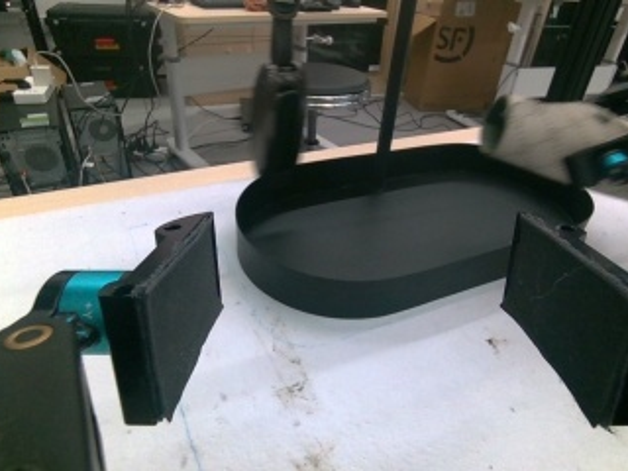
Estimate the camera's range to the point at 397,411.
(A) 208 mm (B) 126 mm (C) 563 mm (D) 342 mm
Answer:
A
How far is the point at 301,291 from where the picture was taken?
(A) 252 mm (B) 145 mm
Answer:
A
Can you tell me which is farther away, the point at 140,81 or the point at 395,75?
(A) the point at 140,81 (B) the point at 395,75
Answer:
A
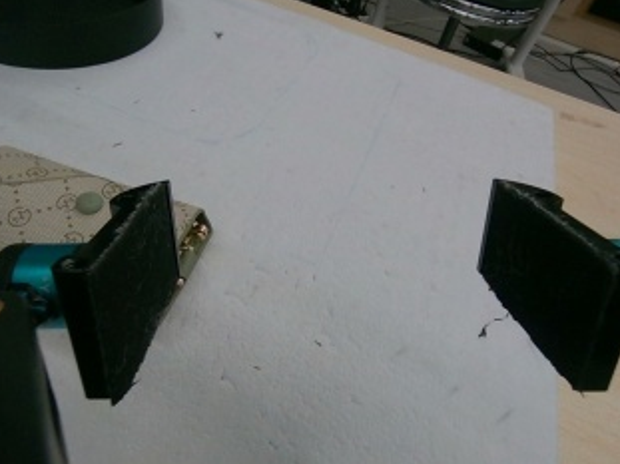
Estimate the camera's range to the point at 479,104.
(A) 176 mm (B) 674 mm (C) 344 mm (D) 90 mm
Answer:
C
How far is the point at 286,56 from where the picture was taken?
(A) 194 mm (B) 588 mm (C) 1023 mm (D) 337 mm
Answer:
D
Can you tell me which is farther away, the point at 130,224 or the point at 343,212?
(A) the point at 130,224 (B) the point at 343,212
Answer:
B
